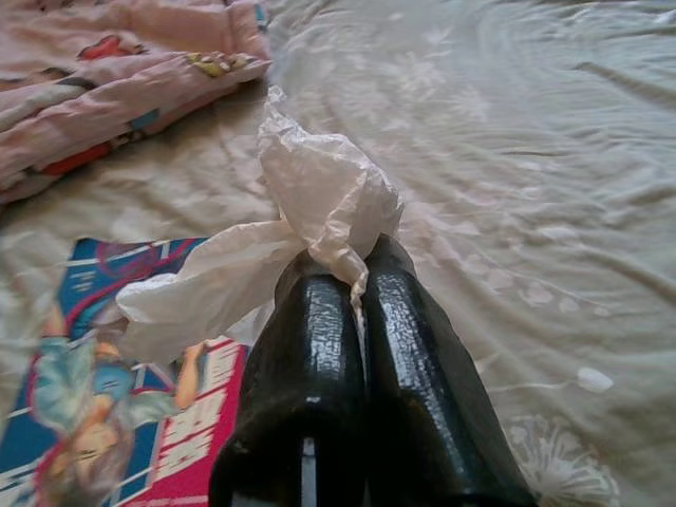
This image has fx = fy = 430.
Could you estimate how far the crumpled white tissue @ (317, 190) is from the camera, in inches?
around 3.2 inches

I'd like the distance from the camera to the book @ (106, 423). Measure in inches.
around 10.0 inches

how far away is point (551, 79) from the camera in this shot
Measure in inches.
around 20.2 inches

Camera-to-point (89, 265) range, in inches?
around 12.8 inches

